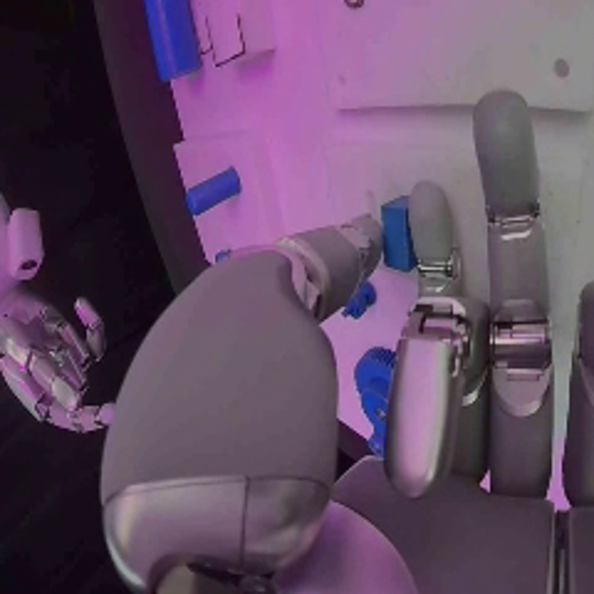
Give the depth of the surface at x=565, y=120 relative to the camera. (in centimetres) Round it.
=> 8 cm
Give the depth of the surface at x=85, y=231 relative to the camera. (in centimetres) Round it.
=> 88 cm
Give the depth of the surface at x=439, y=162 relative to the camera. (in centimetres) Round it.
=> 12 cm
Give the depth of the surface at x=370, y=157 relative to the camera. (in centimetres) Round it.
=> 14 cm
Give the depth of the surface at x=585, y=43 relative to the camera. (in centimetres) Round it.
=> 6 cm
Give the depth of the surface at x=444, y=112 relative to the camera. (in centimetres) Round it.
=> 11 cm
